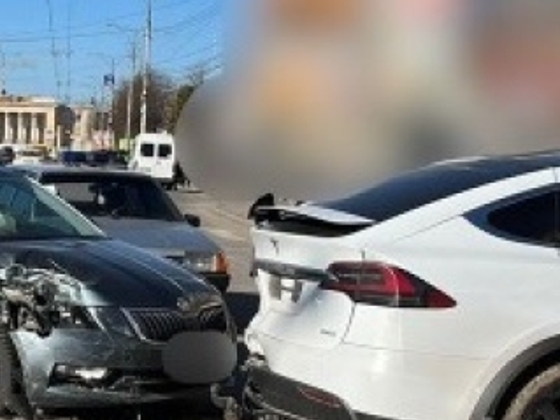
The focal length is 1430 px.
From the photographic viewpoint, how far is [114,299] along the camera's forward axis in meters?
7.74

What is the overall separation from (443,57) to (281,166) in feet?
5.99

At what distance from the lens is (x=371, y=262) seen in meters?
6.19

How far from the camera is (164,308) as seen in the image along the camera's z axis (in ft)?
25.8

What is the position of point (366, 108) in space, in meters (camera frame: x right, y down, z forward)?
(0.57, -0.69, 9.99)

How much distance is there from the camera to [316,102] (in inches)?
410

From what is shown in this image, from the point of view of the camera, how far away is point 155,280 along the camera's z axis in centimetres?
811

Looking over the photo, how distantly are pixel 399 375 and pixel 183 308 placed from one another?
2.16 metres

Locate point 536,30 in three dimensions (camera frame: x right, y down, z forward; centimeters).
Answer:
(146, -104, 867)

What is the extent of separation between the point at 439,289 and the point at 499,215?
1.66 ft

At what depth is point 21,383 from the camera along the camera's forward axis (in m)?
7.71

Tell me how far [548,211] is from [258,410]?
165 centimetres

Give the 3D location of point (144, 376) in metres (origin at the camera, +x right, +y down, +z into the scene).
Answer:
(-0.73, 0.90, 7.68)

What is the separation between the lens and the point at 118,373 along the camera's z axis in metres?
7.62

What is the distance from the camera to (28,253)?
8.05 meters

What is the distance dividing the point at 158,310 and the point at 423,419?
2.16 m

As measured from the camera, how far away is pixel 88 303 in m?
7.69
